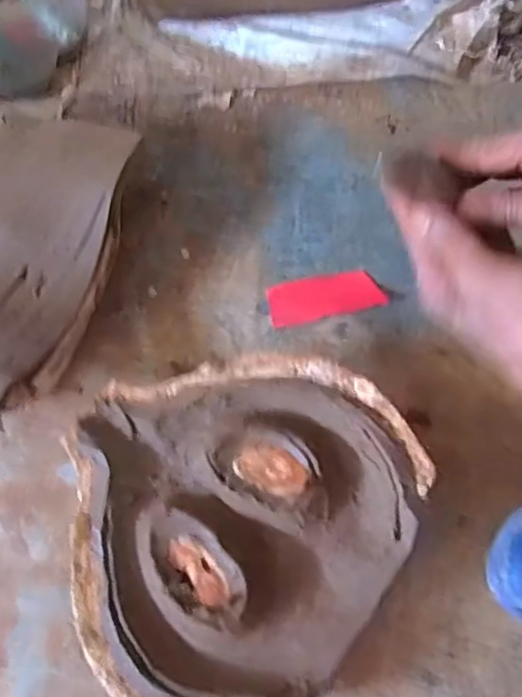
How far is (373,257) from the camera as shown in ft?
2.00

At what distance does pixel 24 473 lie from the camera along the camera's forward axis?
0.54 metres

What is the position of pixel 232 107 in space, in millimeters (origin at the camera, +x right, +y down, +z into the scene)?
(-32, -277, 689)

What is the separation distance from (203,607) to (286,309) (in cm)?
27.1

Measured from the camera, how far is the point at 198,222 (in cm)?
63.5

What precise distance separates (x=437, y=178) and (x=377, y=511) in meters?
0.24

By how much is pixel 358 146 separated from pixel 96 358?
1.170ft

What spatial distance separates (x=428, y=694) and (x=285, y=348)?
0.967 ft

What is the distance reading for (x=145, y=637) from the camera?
1.465 ft

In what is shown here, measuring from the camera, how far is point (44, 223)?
1.862 feet

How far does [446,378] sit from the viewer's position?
0.56 m

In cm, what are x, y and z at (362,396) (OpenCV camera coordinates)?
(7.9, 3.7, 48.8)

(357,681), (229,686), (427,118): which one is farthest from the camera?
(427,118)

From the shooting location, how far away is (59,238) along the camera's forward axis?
1.837ft

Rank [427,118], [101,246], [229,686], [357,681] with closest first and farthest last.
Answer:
[229,686] → [357,681] → [101,246] → [427,118]

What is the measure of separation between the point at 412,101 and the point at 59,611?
0.61 metres

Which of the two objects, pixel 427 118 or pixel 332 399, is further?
pixel 427 118

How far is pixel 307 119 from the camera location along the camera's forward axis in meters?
0.67

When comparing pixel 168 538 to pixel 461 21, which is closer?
pixel 168 538

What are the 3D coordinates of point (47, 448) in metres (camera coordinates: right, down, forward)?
(-0.192, 0.088, 0.551)

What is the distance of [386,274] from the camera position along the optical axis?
1.974ft

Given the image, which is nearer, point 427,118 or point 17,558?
point 17,558

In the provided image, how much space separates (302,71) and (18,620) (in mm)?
624
